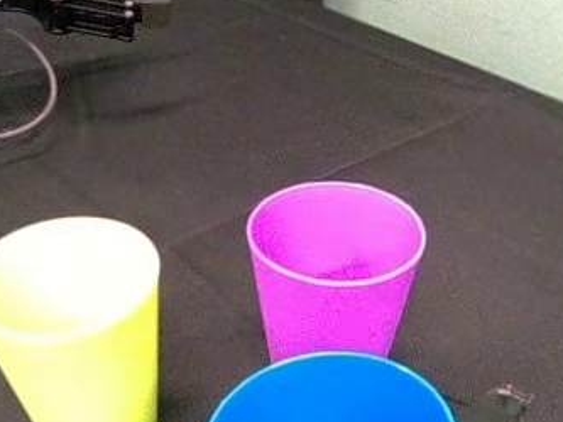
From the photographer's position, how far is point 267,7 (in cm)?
70.6

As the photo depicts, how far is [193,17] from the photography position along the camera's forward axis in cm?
67.8

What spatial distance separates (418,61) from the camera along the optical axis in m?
0.592

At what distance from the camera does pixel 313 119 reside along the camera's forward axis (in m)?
0.501

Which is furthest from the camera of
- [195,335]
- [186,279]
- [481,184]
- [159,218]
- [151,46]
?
[151,46]

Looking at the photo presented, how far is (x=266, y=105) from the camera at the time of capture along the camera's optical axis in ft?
1.692

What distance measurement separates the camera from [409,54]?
0.606 metres

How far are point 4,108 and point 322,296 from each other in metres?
0.373

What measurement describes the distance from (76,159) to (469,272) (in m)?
0.260

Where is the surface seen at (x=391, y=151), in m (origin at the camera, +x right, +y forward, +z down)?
(0.074, 0.461, -0.040)

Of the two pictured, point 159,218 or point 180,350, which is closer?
point 180,350

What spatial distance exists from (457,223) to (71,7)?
0.863 feet

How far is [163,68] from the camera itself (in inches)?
22.59

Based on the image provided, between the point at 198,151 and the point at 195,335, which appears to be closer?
the point at 195,335

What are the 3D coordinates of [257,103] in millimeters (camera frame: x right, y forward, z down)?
(-18, 518, -80)

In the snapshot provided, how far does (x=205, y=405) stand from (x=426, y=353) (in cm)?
10.4

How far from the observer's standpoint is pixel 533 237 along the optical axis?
0.382m

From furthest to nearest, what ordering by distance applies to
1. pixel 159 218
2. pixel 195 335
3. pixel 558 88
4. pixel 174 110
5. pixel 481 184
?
pixel 558 88 > pixel 174 110 > pixel 481 184 > pixel 159 218 > pixel 195 335

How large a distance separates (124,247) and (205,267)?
11.7cm

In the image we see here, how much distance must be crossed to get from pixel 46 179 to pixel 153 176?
0.067m

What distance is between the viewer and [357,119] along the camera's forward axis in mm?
502

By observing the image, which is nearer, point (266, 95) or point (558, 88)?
point (266, 95)

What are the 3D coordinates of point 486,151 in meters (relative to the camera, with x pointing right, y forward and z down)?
(0.139, 0.463, -0.040)
